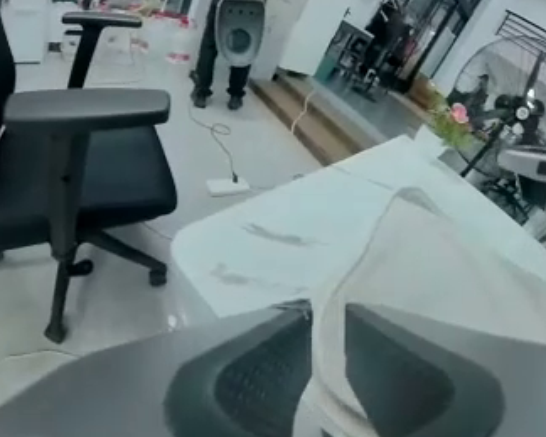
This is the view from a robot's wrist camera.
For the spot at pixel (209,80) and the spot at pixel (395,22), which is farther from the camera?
the spot at pixel (395,22)
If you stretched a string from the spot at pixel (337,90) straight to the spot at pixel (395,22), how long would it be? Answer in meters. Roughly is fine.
1.5 m
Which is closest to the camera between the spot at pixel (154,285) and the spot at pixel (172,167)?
the spot at pixel (154,285)
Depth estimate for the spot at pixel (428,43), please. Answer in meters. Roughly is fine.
3.9 m
